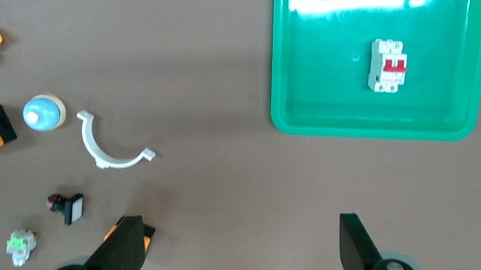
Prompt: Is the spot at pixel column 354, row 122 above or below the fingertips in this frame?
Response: above

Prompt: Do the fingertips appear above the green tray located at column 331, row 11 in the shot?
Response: no

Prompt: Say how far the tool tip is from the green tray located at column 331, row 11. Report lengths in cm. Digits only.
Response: 43.9

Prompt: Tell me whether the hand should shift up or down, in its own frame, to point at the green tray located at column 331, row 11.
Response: up

